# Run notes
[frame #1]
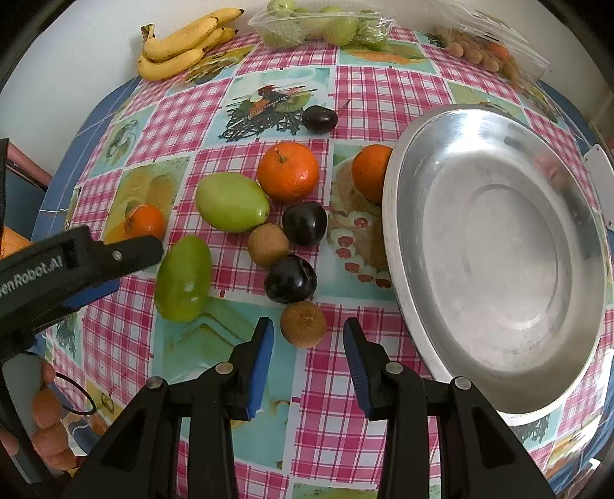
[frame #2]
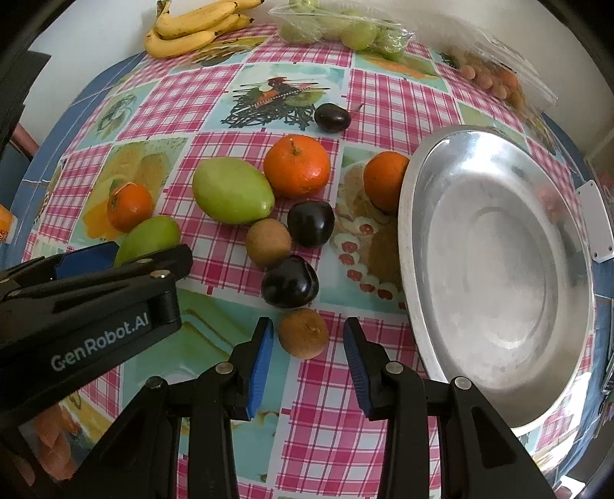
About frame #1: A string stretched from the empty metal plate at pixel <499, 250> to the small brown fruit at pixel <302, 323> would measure 149 mm.
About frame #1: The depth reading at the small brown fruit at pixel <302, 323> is 119 mm.
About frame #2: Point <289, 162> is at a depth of 121 mm.
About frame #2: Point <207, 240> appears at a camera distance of 144 mm.
